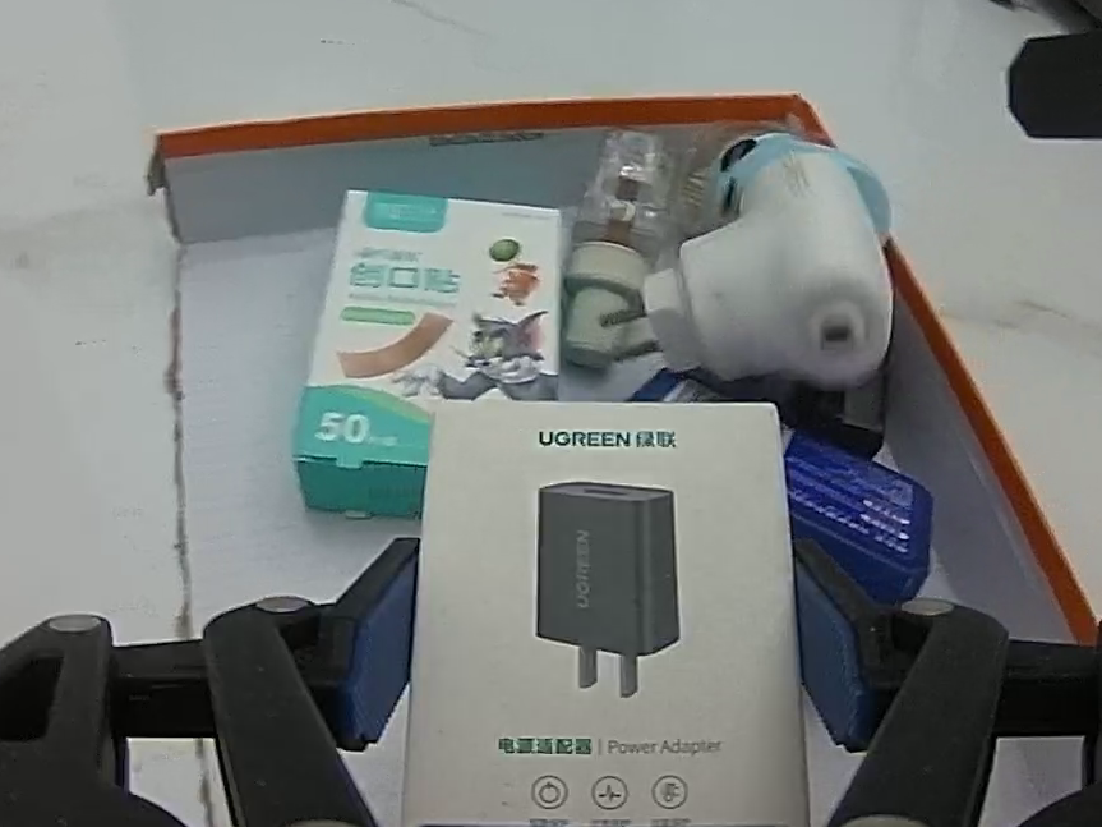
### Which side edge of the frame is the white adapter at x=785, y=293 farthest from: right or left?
left

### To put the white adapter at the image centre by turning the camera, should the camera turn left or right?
right

